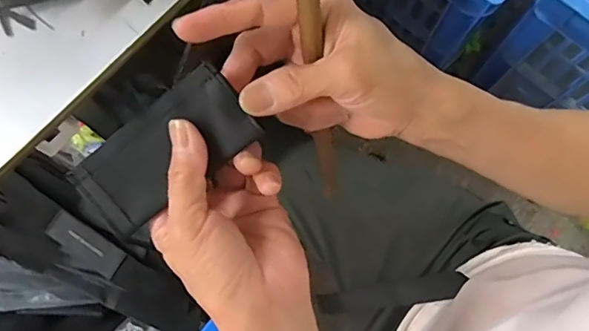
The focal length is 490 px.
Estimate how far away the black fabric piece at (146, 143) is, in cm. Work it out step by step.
Edges: (95, 206), (236, 95)
Real span ≈ 9.8 cm
Span in the image = √((236 − 95)² + (206 − 95)²) = 179 px
Distance = focal length × real span / span in the image = 490 × 9.8 / 179 = 26.8 cm
